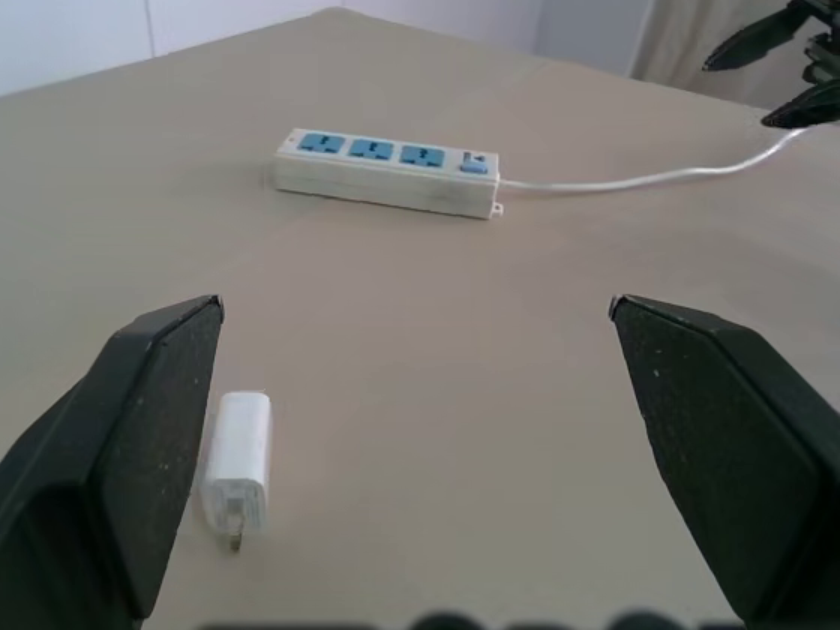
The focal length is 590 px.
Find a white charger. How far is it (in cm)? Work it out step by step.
Position in the image: (234, 483)
Edge pixels: (231, 548), (240, 392)
Size in the image = sqrt((240 - 231)^2 + (548 - 392)^2) = 156 px
True size ≈ 6.5 cm
Depth = focal length * true size / size in the image = 590 * 6.5 / 156 = 24.6 cm
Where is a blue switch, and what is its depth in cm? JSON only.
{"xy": [365, 149], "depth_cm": 47.5}
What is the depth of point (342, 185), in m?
0.471
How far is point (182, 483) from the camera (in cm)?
8.1
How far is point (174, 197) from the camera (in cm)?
47.2
